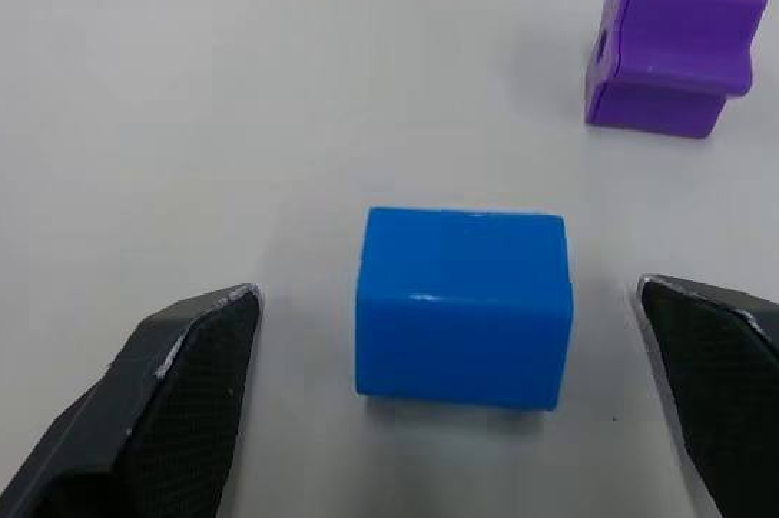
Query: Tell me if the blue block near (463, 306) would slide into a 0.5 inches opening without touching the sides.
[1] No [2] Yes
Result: 1
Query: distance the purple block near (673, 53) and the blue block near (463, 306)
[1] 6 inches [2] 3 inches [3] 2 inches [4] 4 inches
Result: 2
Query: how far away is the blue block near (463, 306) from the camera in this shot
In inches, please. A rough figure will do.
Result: 3 inches.
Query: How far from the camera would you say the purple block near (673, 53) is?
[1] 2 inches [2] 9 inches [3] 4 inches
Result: 3
